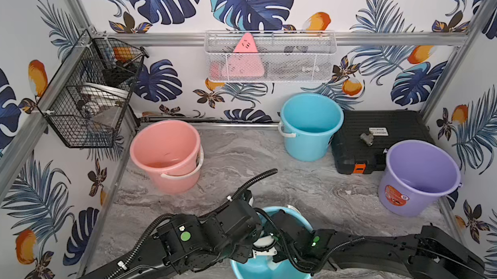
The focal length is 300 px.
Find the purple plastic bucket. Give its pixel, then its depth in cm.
(416, 173), 88.2 cm
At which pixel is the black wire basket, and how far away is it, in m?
(87, 103), 0.846 m
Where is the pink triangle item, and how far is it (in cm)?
(245, 58), 93.9 cm
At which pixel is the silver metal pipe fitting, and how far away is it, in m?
(368, 139), 1.077 m
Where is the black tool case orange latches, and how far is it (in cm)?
(360, 144), 108.2 cm
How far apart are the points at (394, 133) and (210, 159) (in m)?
0.698
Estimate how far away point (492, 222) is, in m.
0.863
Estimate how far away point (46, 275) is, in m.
0.765
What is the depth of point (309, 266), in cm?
63.5
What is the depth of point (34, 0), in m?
0.743
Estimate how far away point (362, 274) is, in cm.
86.4
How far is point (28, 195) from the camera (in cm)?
71.7
